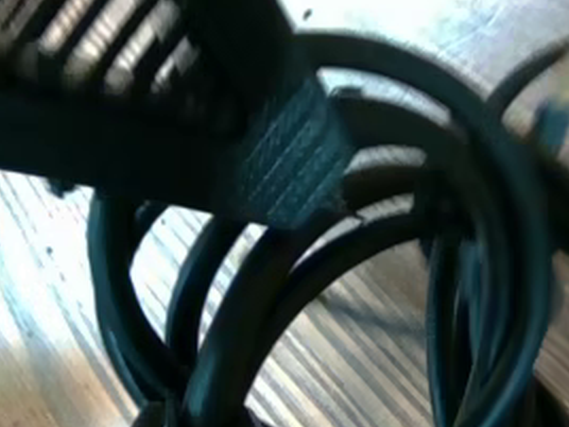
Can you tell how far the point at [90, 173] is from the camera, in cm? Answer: 8.0 centimeters
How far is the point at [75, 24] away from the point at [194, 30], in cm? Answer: 1.4 centimeters
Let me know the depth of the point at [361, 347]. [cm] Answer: 24.2 centimeters
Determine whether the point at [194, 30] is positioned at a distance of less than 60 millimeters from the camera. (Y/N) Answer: N
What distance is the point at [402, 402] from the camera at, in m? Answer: 0.235 meters
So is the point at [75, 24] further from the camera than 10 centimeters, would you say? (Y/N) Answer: N
